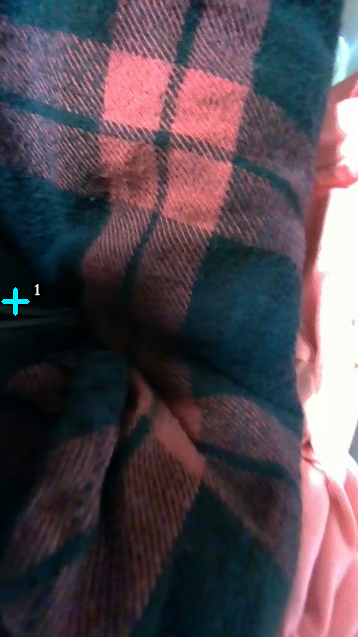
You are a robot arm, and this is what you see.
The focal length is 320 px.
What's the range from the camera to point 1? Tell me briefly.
Maybe 2.2 inches.
